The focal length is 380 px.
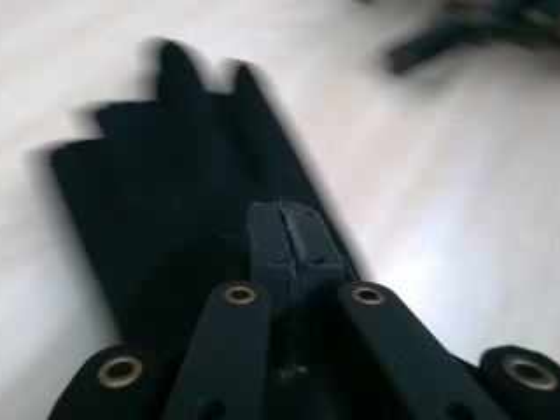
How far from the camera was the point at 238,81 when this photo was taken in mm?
199

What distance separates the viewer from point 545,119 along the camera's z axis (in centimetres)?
25.1

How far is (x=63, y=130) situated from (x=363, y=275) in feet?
0.493

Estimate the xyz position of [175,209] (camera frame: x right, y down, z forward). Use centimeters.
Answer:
(-4.3, 0.0, 15.5)

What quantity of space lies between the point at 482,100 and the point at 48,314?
26.0 centimetres

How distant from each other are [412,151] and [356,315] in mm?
162

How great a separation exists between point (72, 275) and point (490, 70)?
0.273m

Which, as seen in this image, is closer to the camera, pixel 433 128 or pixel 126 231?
pixel 126 231

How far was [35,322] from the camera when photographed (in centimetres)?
13.1

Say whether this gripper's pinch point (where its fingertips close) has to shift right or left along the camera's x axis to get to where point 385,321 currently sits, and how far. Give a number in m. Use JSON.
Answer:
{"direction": "right", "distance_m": 0.019}

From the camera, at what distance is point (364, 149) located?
0.670ft

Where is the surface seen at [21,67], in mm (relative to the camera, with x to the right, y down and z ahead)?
(-123, -68, 170)

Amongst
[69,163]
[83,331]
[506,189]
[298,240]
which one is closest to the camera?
[298,240]

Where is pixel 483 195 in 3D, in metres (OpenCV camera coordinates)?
(0.108, -0.008, 0.213)

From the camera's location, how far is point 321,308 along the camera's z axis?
0.278 ft

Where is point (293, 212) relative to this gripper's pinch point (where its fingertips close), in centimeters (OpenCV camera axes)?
(0.4, -0.7, 0.1)

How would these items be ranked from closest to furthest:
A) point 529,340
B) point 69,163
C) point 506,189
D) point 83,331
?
point 83,331
point 69,163
point 529,340
point 506,189

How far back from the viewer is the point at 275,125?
0.191 meters

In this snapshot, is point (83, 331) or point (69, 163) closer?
point (83, 331)

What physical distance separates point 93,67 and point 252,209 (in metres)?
0.127

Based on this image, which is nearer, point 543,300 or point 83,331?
point 83,331

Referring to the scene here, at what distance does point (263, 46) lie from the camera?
0.218 metres

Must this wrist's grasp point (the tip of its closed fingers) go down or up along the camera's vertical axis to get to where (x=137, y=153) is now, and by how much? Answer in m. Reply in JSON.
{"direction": "up", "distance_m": 0.033}

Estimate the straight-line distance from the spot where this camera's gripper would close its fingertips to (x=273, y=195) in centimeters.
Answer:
6.0

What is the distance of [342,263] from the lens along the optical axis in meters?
0.086

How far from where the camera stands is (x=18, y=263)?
0.137m

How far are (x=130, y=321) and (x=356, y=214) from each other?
0.113 metres
